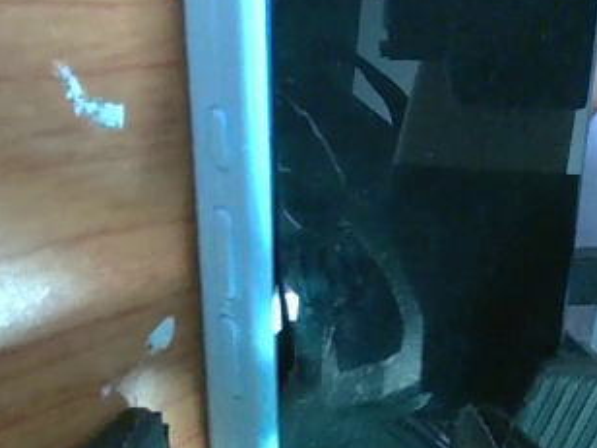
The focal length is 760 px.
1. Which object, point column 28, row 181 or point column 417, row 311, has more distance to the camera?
point column 417, row 311
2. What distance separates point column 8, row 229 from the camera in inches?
3.0
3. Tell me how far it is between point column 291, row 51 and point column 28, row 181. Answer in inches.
1.2
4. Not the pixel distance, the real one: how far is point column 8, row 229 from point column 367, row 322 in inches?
1.9
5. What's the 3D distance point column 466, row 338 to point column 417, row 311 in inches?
0.6
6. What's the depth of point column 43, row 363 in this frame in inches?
3.3
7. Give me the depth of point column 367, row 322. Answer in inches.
4.1
